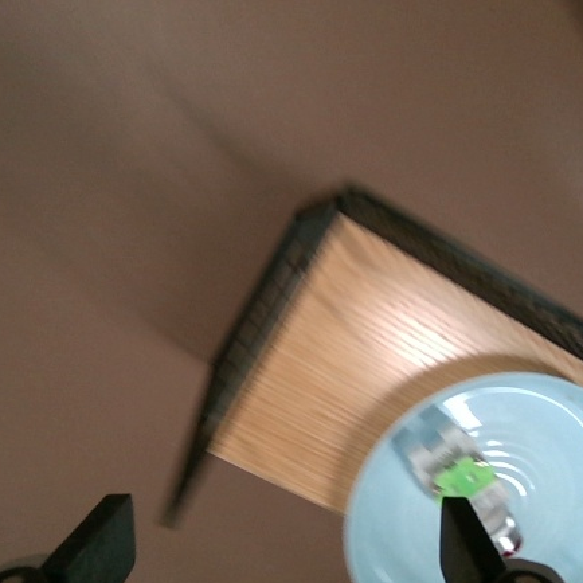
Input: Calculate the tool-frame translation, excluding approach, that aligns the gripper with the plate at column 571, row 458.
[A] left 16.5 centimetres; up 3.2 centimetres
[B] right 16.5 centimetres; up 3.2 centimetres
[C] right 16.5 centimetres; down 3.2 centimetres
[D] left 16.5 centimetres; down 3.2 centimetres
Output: C
